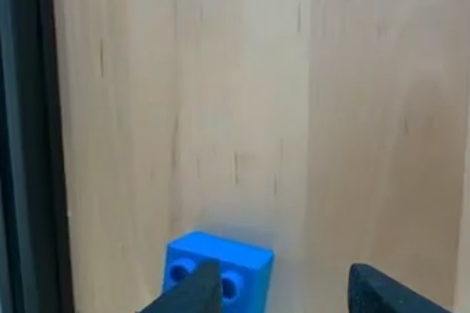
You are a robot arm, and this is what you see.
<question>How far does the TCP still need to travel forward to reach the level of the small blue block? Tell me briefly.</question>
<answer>About 31 millimetres along the axis.</answer>
